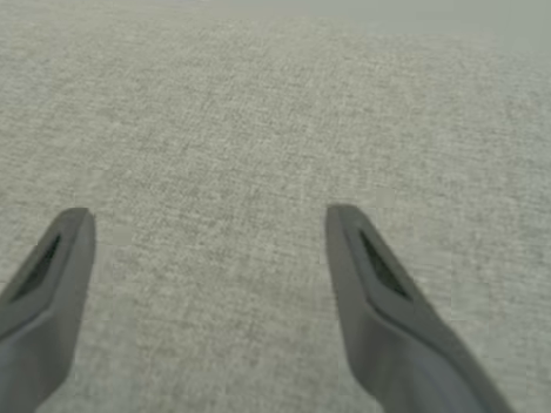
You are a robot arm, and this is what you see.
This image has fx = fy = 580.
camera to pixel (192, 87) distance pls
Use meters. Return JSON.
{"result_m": 0.178}
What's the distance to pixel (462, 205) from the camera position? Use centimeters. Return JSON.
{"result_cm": 14.6}
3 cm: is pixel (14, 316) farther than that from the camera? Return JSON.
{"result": true}
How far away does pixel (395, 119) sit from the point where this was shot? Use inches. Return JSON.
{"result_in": 6.9}
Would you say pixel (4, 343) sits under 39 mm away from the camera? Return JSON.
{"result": false}
